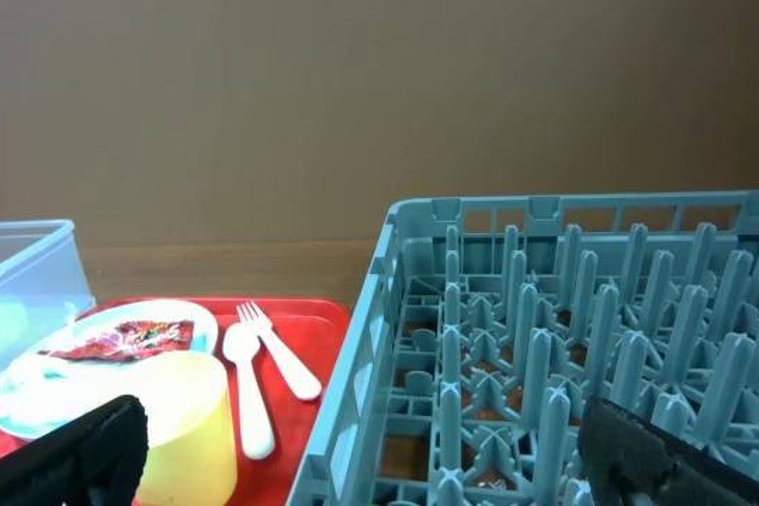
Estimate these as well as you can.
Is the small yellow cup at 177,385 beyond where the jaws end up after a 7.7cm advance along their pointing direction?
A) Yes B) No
A) Yes
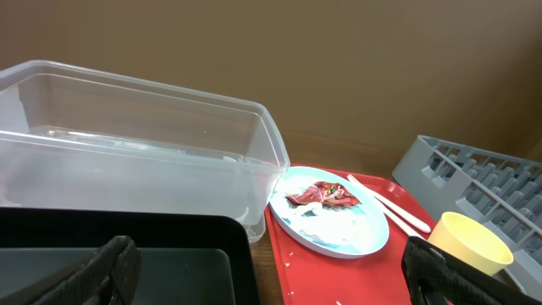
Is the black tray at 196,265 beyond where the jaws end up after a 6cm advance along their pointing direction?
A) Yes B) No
A) Yes
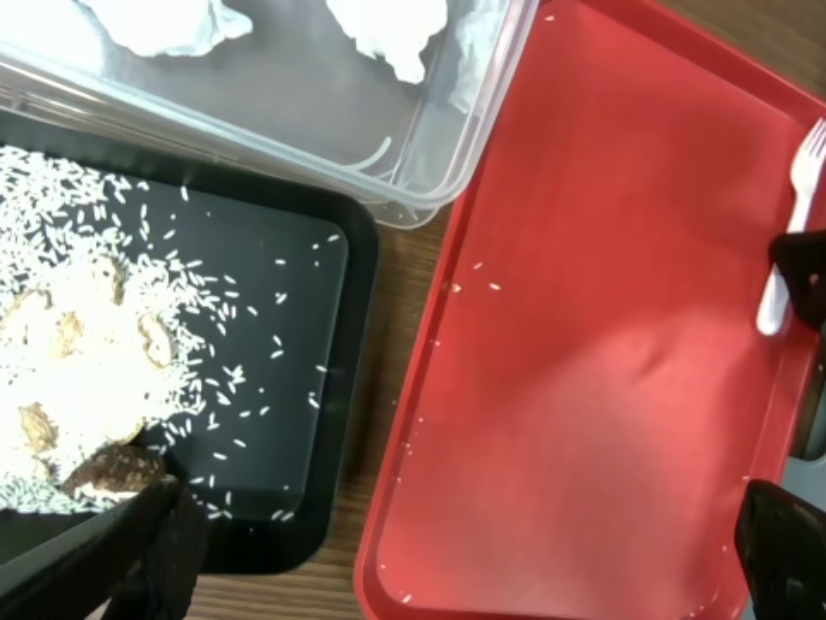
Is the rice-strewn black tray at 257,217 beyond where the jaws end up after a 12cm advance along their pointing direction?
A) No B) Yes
B) Yes
